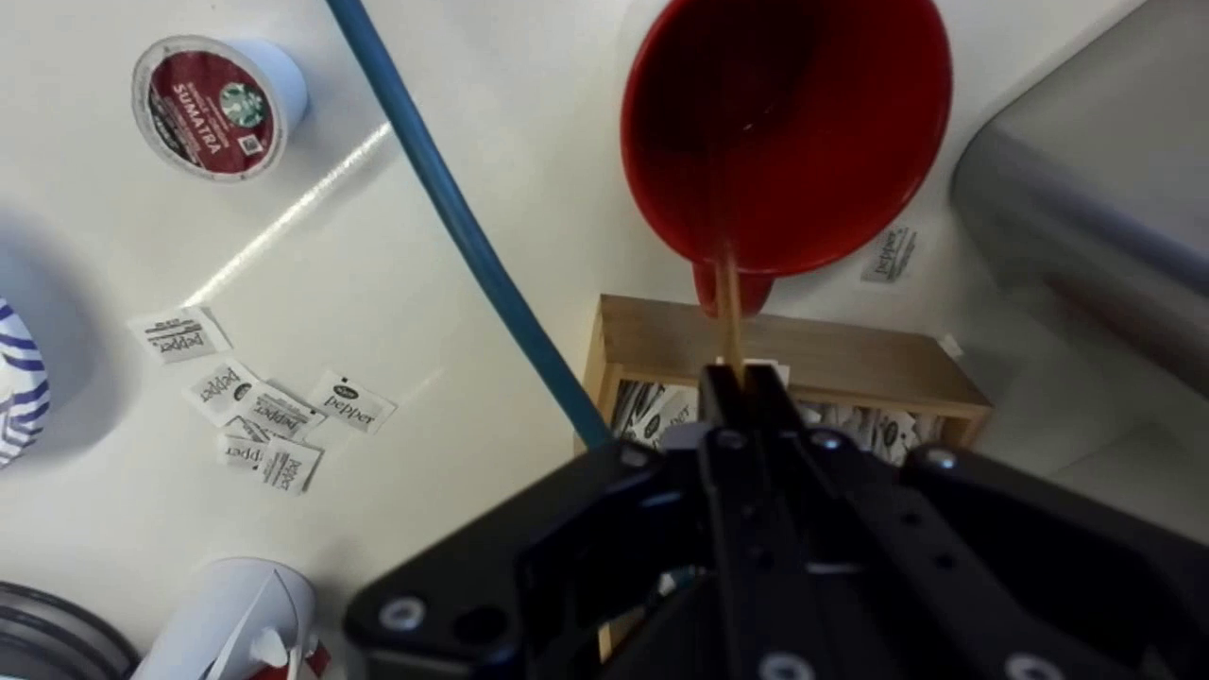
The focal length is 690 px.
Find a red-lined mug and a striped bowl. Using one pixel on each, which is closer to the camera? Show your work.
Red-lined mug: at (788, 133), depth ≈ 26.9 cm
Striped bowl: at (16, 388), depth ≈ 30.0 cm
Comparison: 26.9 < 30.0
Closer to the camera: red-lined mug
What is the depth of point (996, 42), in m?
0.28
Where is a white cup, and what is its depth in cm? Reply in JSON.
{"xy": [221, 604], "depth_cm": 37.8}
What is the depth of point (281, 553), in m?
0.41
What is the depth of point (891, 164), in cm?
21.0
